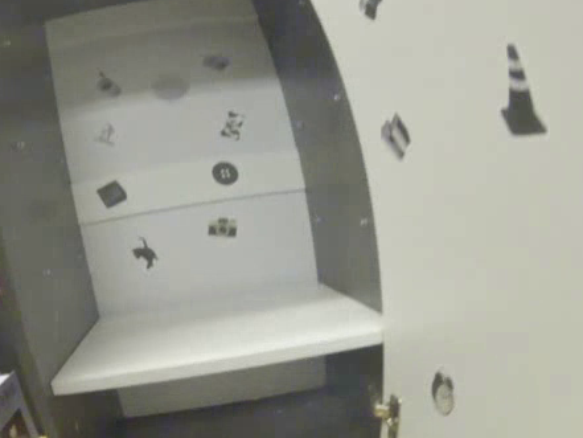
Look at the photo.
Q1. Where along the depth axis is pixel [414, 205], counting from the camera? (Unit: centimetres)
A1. 33.3 centimetres

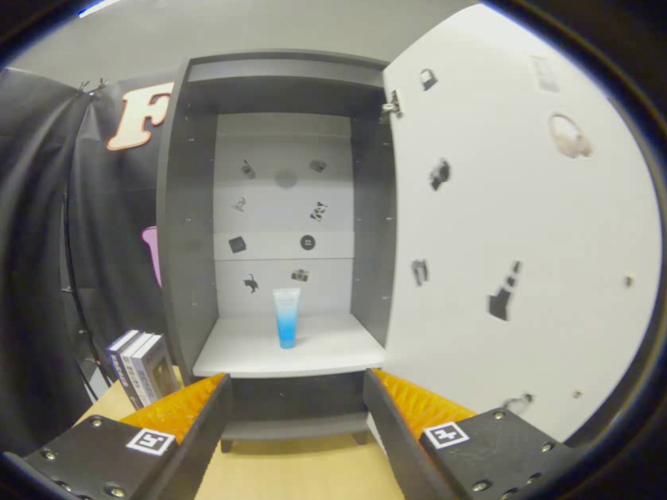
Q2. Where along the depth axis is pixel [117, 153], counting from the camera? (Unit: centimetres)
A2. 55.2 centimetres

